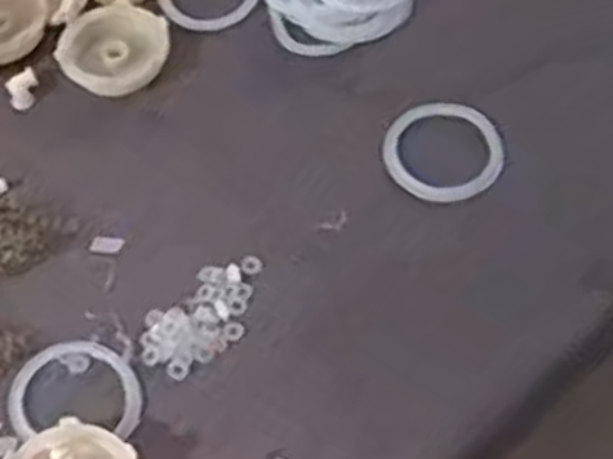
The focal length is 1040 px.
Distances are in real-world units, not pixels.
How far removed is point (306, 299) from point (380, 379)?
51 millimetres

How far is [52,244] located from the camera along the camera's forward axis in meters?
0.498

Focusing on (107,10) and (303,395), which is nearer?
(303,395)

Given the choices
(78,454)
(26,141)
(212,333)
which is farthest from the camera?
(26,141)

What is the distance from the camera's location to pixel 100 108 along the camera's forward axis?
543 mm

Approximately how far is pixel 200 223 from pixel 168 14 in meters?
0.145

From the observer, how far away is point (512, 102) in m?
0.557

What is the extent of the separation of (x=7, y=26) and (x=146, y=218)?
0.153 metres

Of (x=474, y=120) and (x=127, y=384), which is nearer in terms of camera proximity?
(x=127, y=384)

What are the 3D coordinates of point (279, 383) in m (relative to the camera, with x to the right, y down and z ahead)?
(-0.012, 0.069, 0.461)

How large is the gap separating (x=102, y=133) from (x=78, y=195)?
0.129 feet

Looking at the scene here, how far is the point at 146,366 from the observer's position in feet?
1.529

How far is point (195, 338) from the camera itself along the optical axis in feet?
1.548

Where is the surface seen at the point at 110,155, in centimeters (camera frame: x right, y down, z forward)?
(-10.0, -3.8, 52.2)

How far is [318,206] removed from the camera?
1.685ft

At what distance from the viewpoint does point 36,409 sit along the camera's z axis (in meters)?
0.452

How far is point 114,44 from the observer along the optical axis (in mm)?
565

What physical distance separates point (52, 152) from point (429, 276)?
0.661 ft

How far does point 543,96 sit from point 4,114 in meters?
0.286

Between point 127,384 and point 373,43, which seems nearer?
point 127,384

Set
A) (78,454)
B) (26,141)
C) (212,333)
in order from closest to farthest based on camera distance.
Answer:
1. (78,454)
2. (212,333)
3. (26,141)

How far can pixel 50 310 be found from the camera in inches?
18.87

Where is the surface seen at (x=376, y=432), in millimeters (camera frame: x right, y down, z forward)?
(30, 87, 447)
